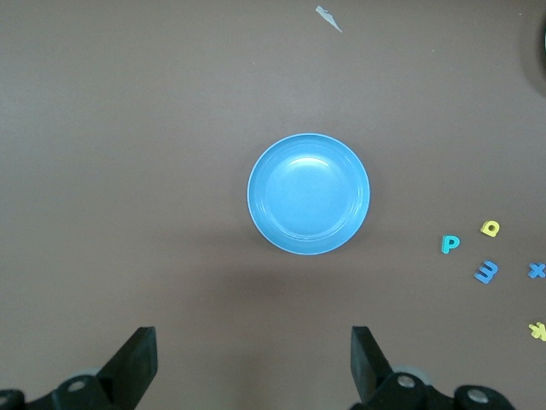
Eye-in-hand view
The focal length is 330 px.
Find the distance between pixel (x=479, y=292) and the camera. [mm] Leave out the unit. 574
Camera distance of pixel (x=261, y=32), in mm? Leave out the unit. 523
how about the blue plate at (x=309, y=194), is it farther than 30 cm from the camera yes
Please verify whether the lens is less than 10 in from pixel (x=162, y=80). no
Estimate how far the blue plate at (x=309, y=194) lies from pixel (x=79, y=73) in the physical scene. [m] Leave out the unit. 0.428
